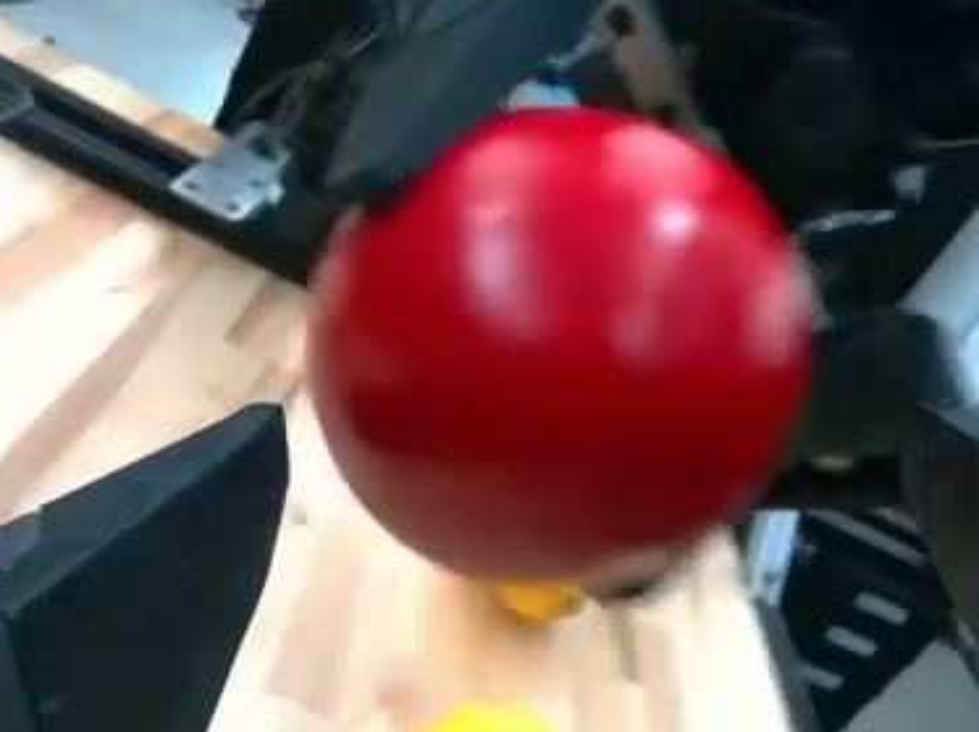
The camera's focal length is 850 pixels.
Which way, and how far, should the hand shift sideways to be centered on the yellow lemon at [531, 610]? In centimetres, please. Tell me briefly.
That's 0.8 cm to the left.

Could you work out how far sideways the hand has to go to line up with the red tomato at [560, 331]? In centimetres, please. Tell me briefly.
Approximately 0.6 cm to the left.

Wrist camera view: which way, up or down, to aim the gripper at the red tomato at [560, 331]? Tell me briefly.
Move the hand up.

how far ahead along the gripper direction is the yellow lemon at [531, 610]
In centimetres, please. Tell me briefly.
Estimated 22.8 cm.

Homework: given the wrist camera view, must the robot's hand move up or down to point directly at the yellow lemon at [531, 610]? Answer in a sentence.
Shift down, then it points at the yellow lemon at [531, 610].

